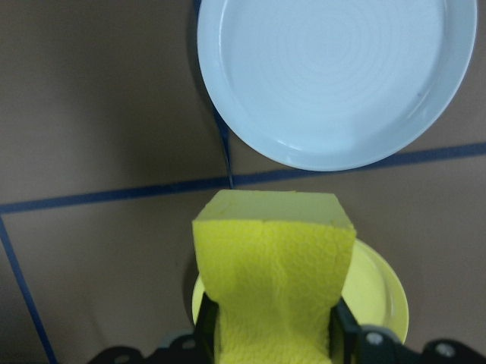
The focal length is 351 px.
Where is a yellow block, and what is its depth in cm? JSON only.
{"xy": [273, 265], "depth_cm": 13.6}
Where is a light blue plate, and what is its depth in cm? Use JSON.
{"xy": [334, 76], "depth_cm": 26.7}
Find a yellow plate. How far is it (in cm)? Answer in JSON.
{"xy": [375, 291], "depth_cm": 31.2}
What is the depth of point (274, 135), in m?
0.285
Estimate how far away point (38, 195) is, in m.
0.337
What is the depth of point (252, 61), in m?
0.269
